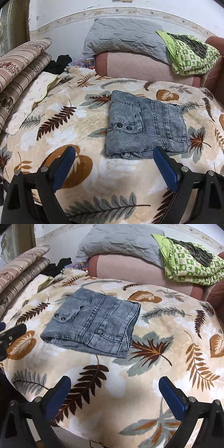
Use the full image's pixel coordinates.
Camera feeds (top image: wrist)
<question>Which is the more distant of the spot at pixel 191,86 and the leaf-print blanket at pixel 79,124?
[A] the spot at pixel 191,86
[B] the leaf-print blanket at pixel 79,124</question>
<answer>[A]</answer>
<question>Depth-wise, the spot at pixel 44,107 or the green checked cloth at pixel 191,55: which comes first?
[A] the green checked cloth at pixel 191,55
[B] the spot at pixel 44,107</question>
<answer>[B]</answer>
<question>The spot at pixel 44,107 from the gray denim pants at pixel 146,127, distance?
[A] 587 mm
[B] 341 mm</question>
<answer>[B]</answer>
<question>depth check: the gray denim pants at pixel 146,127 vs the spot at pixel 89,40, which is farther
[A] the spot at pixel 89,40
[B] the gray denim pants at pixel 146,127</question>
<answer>[A]</answer>
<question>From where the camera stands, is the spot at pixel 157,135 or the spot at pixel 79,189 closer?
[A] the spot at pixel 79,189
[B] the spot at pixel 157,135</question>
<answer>[A]</answer>
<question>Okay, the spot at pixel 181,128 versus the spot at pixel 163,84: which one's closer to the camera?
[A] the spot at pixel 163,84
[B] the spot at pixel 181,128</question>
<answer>[B]</answer>
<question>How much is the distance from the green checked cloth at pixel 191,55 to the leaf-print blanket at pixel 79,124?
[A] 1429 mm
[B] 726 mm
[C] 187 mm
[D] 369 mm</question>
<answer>[B]</answer>
